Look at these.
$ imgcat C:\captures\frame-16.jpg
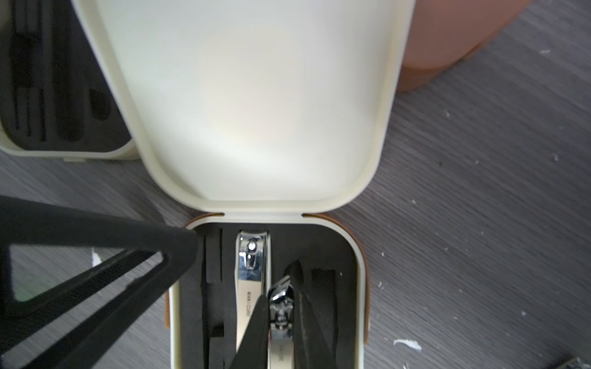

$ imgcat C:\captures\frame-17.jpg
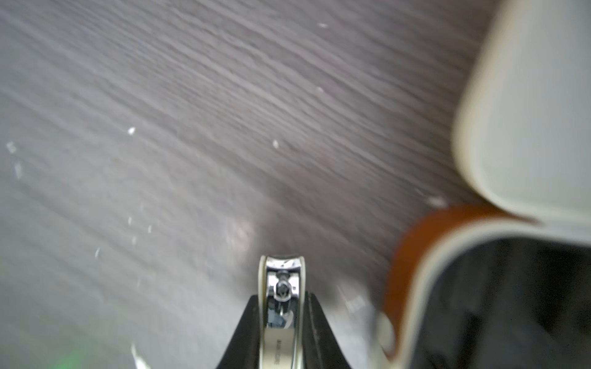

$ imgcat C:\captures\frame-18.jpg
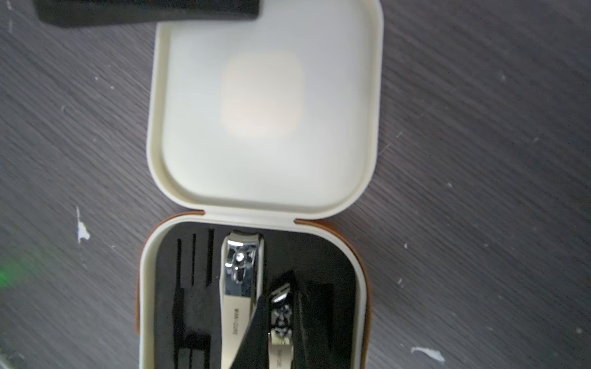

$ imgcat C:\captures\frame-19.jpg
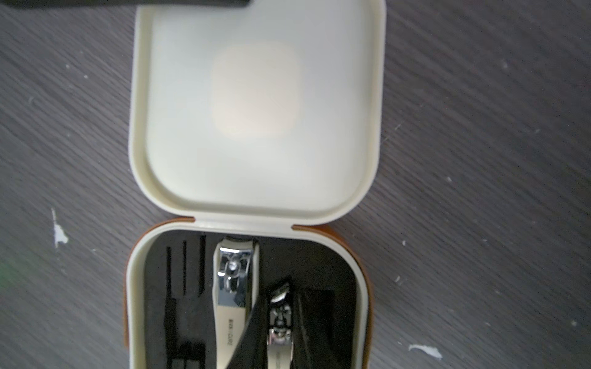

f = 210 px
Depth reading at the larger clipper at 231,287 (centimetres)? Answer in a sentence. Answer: I'd estimate 9.1 centimetres.
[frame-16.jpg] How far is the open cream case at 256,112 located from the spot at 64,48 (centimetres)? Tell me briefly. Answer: Looks like 13.3 centimetres.
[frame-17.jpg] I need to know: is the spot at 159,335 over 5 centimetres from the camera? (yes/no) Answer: Yes
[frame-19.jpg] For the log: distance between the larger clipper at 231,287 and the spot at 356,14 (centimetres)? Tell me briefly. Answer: Just about 12.4 centimetres.
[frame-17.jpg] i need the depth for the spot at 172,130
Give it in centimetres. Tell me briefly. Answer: Depth: 9.3 centimetres.
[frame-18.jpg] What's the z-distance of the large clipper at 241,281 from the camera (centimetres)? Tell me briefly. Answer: Roughly 9.6 centimetres from the viewpoint.
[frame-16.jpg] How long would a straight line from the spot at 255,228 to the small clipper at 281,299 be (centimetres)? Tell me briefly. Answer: approx 3.4 centimetres
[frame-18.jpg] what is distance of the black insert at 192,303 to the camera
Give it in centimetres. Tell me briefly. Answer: About 10.9 centimetres from the camera.
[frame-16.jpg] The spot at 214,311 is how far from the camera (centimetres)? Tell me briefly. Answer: 11.4 centimetres, roughly.
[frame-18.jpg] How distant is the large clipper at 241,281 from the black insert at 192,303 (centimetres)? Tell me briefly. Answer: Around 3.5 centimetres, point to point.
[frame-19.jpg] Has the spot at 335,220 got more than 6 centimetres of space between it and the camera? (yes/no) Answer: Yes
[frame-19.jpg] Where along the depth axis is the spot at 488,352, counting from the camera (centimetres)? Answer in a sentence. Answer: It's 9.9 centimetres away.
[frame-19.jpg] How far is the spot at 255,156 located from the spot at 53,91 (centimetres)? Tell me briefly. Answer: Estimated: 11.0 centimetres.
